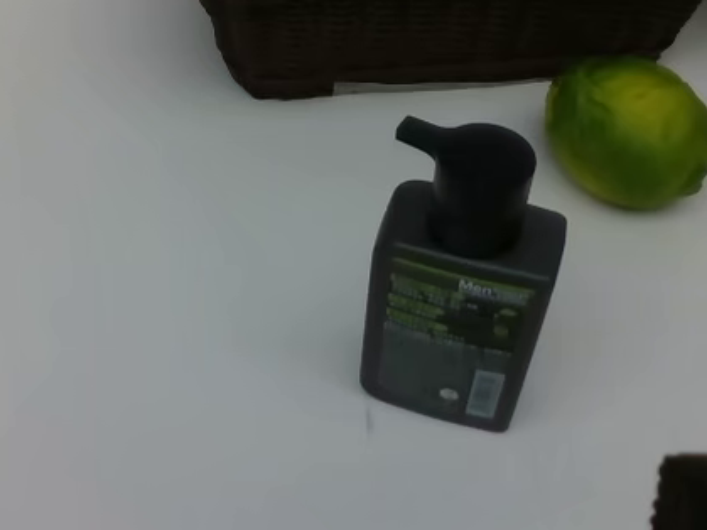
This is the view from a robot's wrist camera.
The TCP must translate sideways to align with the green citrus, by 153 millimetres right.
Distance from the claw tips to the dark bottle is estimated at 231 millimetres.
